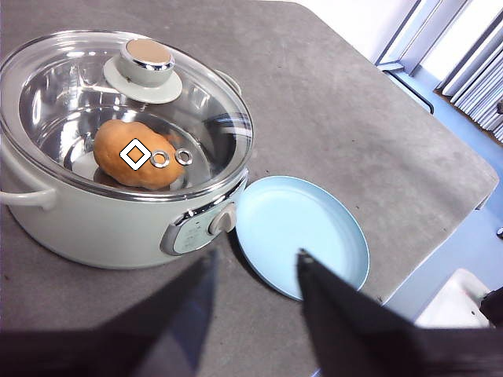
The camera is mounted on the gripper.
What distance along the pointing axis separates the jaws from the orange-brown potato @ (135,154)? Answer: roughly 0.225m
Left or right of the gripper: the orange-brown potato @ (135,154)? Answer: left
